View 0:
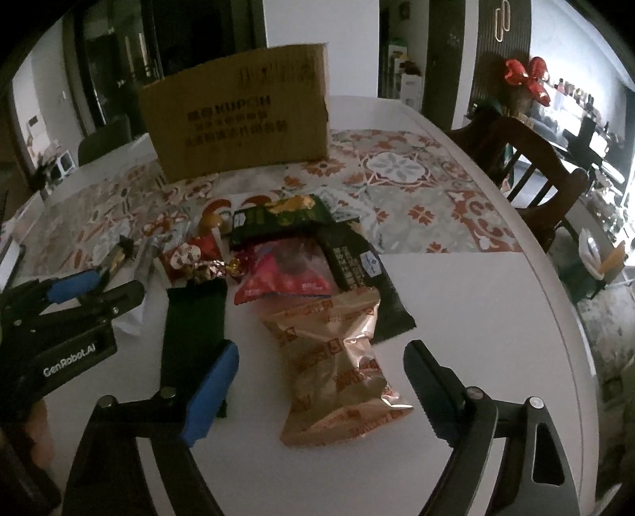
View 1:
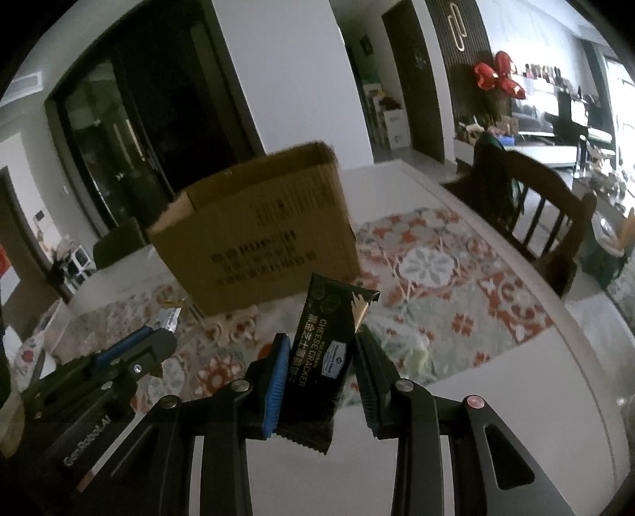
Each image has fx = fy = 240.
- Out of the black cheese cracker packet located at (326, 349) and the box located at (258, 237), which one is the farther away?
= box
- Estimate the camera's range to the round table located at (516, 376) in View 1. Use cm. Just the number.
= 15.5
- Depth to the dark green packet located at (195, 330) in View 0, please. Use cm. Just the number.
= 14.3
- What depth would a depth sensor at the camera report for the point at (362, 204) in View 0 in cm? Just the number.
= 22.6
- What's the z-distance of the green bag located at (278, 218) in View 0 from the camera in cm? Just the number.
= 19.3
